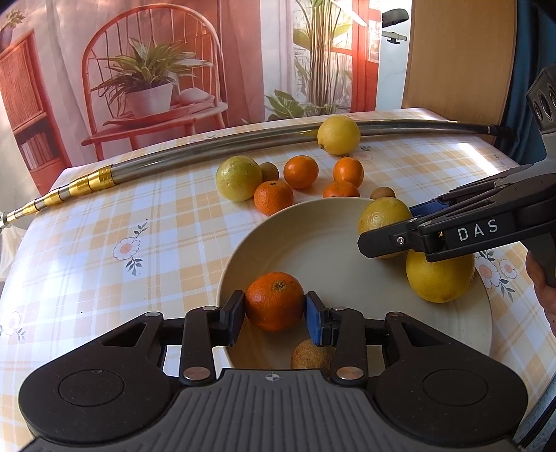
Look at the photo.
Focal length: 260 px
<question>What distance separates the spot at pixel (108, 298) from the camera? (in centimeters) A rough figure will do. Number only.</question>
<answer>19</answer>
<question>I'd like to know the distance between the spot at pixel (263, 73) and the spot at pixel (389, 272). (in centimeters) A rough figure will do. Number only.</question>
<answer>68</answer>
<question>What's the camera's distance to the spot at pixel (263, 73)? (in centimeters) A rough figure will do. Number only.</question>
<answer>64</answer>
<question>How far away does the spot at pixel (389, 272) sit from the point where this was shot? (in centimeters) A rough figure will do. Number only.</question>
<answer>19</answer>
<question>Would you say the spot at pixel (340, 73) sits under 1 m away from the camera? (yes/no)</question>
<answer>yes</answer>
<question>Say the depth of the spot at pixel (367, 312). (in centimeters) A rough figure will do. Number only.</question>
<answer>17</answer>
